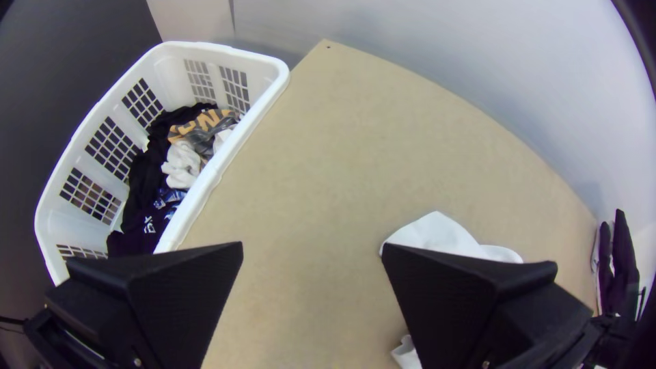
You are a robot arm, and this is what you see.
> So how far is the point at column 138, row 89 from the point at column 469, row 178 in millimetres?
716
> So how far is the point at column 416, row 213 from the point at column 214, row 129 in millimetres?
432
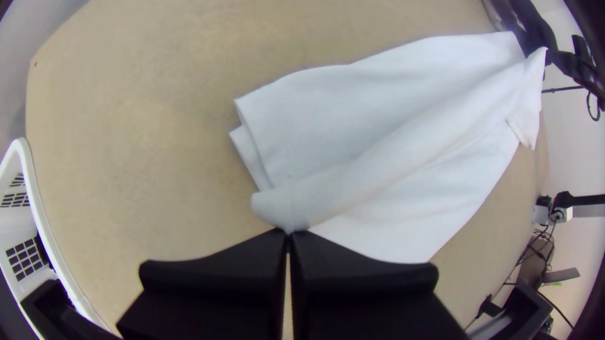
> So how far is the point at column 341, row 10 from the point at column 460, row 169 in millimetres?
208
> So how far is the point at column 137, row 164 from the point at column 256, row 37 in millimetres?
147
